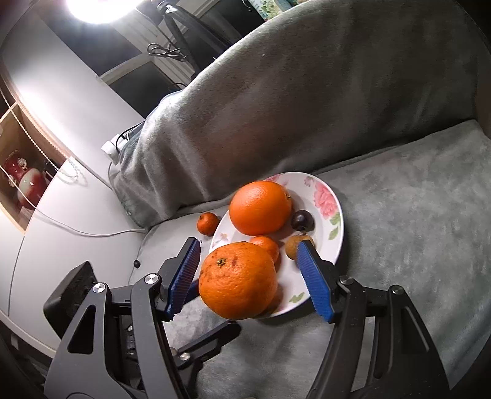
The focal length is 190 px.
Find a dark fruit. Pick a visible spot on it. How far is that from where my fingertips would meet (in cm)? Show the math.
Where the fingertips would meet: pixel (248, 245), depth ≈ 12.9 cm
Dark fruit: pixel (302, 220), depth ≈ 19.4 cm
Ahead = object depth - fingertip depth = 19.4 - 12.9 = 6.5 cm
Right of the fingertips ≈ 5.9 cm
Down from the fingertips ≈ -0.8 cm
Distance = sqrt(ahead^2 + right^2 + down^2) = sqrt(6.5^2 + 5.9^2 + (-0.8)^2) = 8.8 cm
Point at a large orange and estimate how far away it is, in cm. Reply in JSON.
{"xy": [237, 276], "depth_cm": 13.5}
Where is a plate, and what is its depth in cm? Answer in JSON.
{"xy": [311, 194], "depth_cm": 20.6}
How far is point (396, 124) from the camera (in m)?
0.158
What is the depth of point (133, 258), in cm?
51.4
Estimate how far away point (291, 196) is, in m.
0.231
